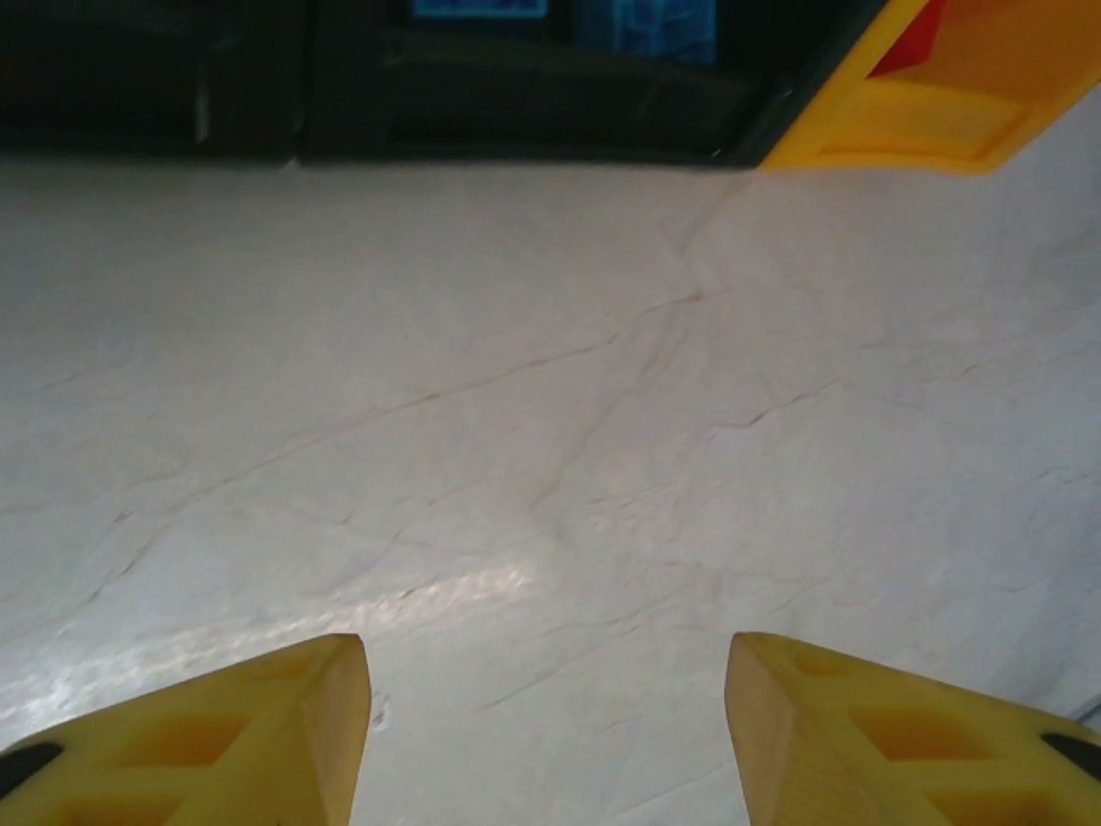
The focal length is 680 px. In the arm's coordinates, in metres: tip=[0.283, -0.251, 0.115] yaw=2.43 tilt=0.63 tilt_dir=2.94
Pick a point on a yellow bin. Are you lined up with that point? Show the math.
Yellow bin: pixel (1010, 64)
Spot straight below the gripper: (343, 503)
Offset right in the picture ≈ 0.216 m
Offset up in the picture ≈ 0.128 m
Picture right, in the arm's axes = (cos(yaw), sin(yaw)) = (cos(2.43), sin(2.43)) = (-0.757, 0.653)
Picture up, in the arm's axes = (-sin(yaw), cos(yaw)) = (-0.653, -0.757)
Move = offset right · picture right + offset up · picture up = 0.216 · (-0.757, 0.653) + 0.128 · (-0.653, -0.757) = (-0.247, 0.044) m
Target = tip + move = (0.283, -0.251) + (-0.247, 0.044) = (0.036, -0.207) m
Length of the move = √((-0.247)² + 0.044²) = 0.251 m
Lined up (within 0.02 m)? 0.251 ≥ 0.02, so no
